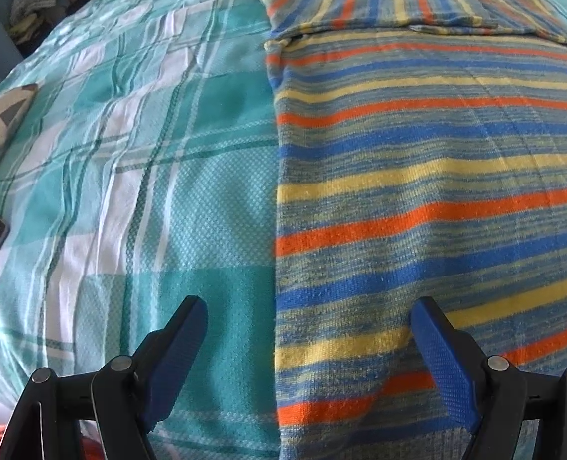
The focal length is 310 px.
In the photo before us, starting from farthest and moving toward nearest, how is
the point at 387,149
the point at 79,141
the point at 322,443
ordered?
the point at 79,141 → the point at 387,149 → the point at 322,443

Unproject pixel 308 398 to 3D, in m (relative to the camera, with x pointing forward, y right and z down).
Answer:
(0.108, 0.009, 0.067)

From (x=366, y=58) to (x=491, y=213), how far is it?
0.493 ft

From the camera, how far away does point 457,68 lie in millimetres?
181

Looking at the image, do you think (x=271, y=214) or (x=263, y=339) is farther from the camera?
(x=271, y=214)

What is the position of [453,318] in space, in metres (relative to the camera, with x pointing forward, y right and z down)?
(0.112, 0.071, 0.038)

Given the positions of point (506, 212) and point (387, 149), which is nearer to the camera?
point (506, 212)

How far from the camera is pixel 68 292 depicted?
0.159m

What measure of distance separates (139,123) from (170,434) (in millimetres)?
221

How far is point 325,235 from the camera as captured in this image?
141mm

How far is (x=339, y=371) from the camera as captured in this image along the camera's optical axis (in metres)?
0.110

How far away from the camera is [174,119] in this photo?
0.213 meters

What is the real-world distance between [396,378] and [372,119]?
141 millimetres

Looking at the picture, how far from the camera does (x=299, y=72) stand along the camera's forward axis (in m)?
0.205

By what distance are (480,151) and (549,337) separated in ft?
0.353

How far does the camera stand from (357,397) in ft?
0.346

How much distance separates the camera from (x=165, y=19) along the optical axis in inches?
12.19

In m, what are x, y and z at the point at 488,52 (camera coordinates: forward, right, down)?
(0.186, 0.173, -0.152)

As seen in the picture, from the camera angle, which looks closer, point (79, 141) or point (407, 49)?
point (407, 49)

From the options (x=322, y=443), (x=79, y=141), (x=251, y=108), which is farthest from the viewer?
(x=79, y=141)

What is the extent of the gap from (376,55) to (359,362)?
21.3cm

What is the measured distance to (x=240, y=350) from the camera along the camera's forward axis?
0.424ft

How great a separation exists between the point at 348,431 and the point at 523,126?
20.2 cm
